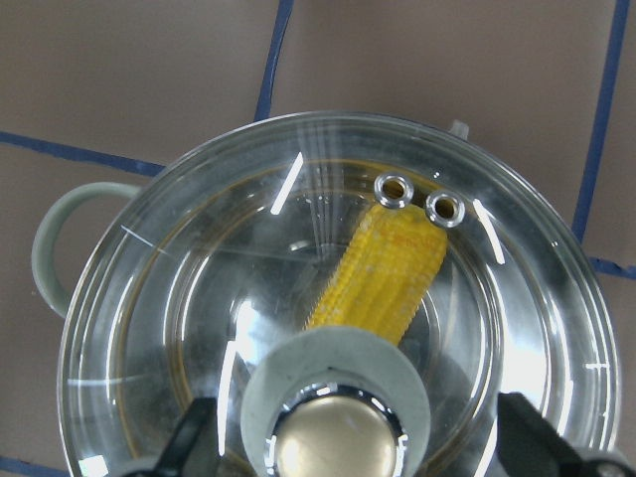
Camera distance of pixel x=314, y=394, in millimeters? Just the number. 145
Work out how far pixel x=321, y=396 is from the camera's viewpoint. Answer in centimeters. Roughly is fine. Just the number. 14
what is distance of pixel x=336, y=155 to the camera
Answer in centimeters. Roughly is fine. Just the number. 21
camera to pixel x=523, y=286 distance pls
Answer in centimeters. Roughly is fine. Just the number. 23
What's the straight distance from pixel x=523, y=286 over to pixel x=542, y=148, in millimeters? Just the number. 151
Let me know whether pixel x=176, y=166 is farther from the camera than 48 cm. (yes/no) no
